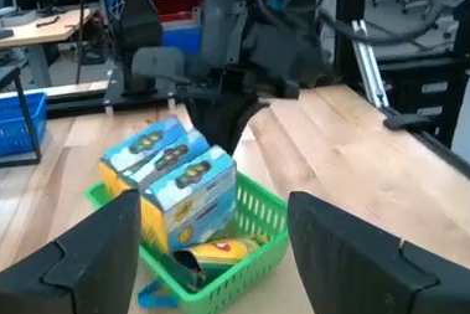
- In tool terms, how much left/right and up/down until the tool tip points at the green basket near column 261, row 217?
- Right 2.2 in; down 4.7 in
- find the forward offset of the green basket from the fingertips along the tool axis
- About 7.9 in
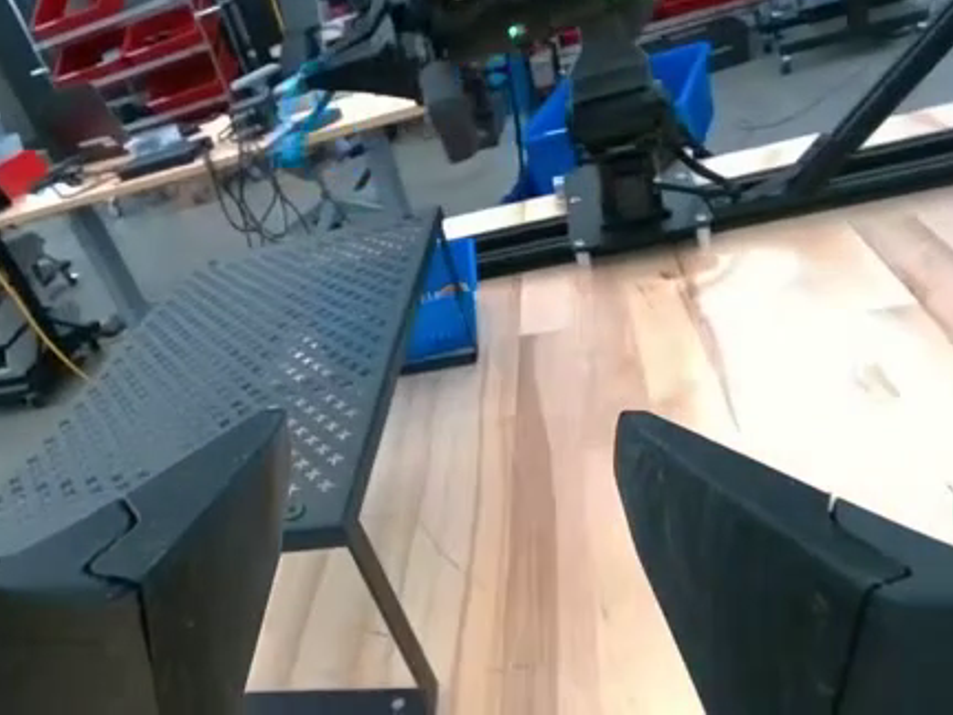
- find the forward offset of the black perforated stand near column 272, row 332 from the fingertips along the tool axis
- About 12.2 in
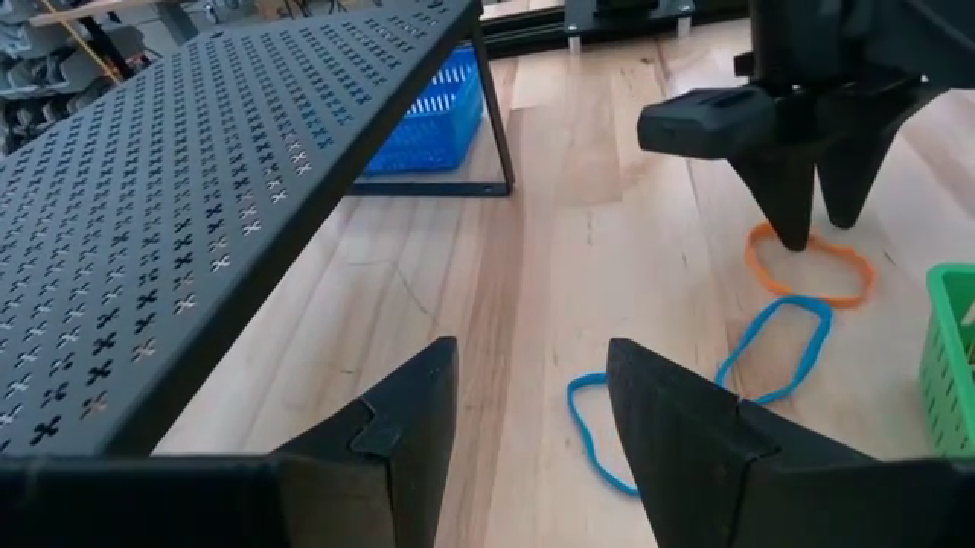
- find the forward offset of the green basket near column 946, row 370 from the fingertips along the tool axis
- About 2.0 in
